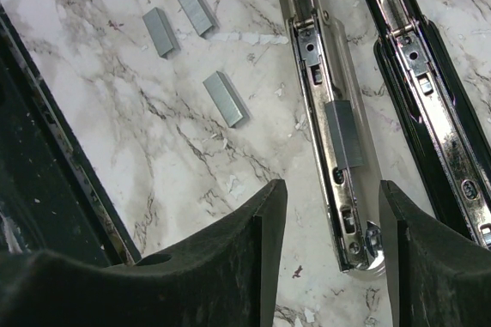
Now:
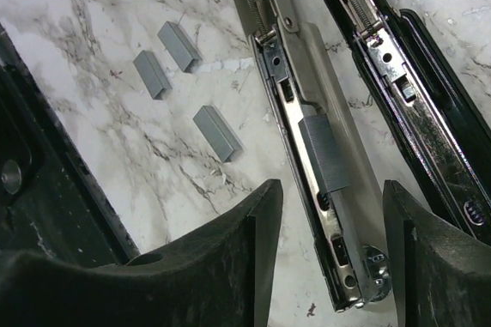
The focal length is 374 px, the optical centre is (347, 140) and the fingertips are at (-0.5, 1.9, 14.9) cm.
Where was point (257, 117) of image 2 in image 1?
[269, 90]
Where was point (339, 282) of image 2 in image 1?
[344, 248]
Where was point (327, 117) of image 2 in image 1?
[350, 102]
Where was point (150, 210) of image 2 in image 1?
[135, 166]
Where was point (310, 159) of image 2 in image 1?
[332, 138]
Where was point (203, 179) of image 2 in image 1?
[201, 142]
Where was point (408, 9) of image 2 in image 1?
[429, 20]
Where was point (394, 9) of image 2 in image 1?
[425, 17]
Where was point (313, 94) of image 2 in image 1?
[337, 77]
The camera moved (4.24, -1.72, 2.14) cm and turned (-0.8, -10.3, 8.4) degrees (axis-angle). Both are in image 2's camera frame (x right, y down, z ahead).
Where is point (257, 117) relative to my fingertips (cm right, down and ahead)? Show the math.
Same point in image 1: (269, 90)
Lens distortion: small
With the camera's turn undone = (269, 90) rotated by (0.8, 10.3, -8.4) degrees = (330, 93)
Parallax in x = 330 - 257 = 73 px
Pixels from centre = 330 - 347 = -17 px
Depth = (focal length · move right - pixels from centre · move ahead) / parallax = (374 · 4.24 - (-17) · 2.14) / 73 = (1585.76 - (-36.38)) / 73 = 1622.14 / 73 = 22.2 cm
Right of the camera = (x - centre x) · depth / focal length = (257 - 347) · 22.2 / 374 = -5.3 cm
Down from the camera = (y - centre y) · depth / focal length = (117 - 140) · 22.2 / 374 = -1.4 cm
Offset = (right, down, depth) - fingertips = (-5.3, -1.4, 22.2) - (-0.5, 1.9, 14.9) = (-4.8, -3.3, 7.3) cm
Between the fingers? no
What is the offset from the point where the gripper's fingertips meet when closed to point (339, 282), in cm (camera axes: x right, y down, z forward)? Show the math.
Same point in image 1: (344, 248)
Lens distortion: small
With the camera's turn undone = (344, 248) rotated by (0.8, 10.3, -8.4) degrees = (427, 239)
Parallax in x = 427 - 339 = 88 px
Pixels from centre = 427 - 347 = 80 px
Depth = (focal length · move right - pixels from centre · move ahead) / parallax = (374 · 4.24 - 80 · 2.14) / 88 = (1585.76 - 171.2) / 88 = 1414.56 / 88 = 16.1 cm
Right of the camera = (x - centre x) · depth / focal length = (339 - 347) · 16.1 / 374 = -0.3 cm
Down from the camera = (y - centre y) · depth / focal length = (282 - 140) · 16.1 / 374 = 6.1 cm
Offset = (right, down, depth) - fingertips = (-0.3, 6.1, 16.1) - (-0.5, 1.9, 14.9) = (0.2, 4.2, 1.2) cm
Between the fingers? no
